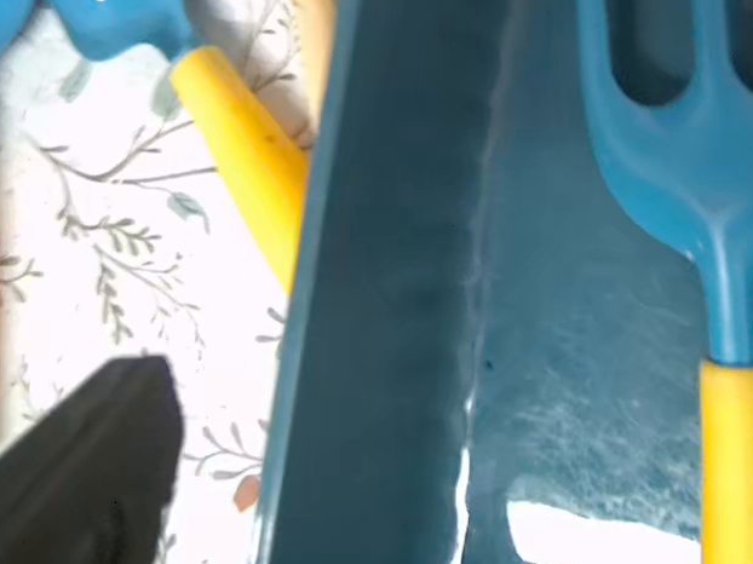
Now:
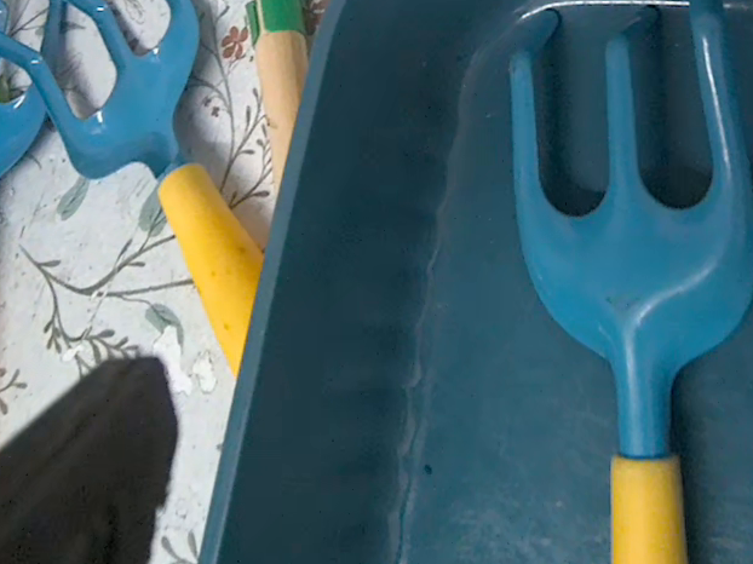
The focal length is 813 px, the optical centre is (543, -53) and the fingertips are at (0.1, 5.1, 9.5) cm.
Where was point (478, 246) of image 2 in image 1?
[537, 135]
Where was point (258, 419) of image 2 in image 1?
[315, 323]
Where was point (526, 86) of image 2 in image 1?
out of view
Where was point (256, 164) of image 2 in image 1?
[279, 45]
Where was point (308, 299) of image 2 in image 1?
[358, 198]
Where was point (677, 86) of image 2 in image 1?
out of view
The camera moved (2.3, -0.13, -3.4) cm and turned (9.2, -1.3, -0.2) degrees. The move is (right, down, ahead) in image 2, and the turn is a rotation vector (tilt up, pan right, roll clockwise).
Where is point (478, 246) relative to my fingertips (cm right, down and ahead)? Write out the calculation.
In image 1: (537, 135)
Lens distortion: small
Corrected for the turn = (537, 135) rotated by (-9.2, 1.3, 0.2) degrees = (555, 279)
Disparity in x = 555 − 478 = 77 px
Pixels from centre = 555 − 543 = 12 px
Depth = (focal length × move right − pixels from centre × move ahead) / disparity = (813 × 2.3 − 12 × (-3.4)) / 77 = (1869.9 − (-40.8)) / 77 = 1910.7 / 77 = 24.8 cm
Right of the camera ≈ -2.0 cm
Down from the camera ≈ 8.5 cm
Offset = (right, down, depth) − fingertips = (-2.0, 8.5, 24.8) − (0.1, 5.1, 9.5) = (-2.1, 3.4, 15.3) cm
Between the fingers? no
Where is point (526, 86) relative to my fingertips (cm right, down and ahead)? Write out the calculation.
In image 1: out of view, so can't triangulate
Depth by eye ≈ 24.6 cm
Right of the camera ≈ -0.5 cm
Down from the camera ≈ 3.9 cm
Offset = (right, down, depth) − fingertips = (-0.5, 3.9, 24.6) − (0.1, 5.1, 9.5) = (-0.6, -1.2, 15.1) cm
Between the fingers? no
